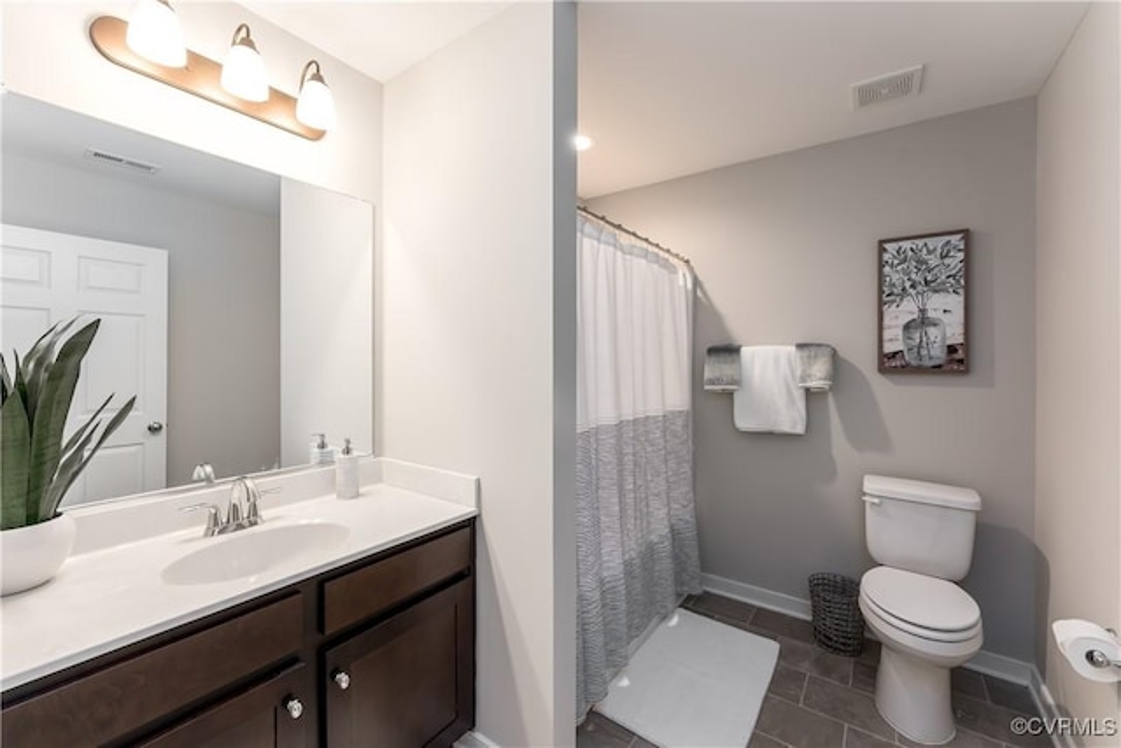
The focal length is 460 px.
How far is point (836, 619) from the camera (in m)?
2.096
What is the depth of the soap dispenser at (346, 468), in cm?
160.7
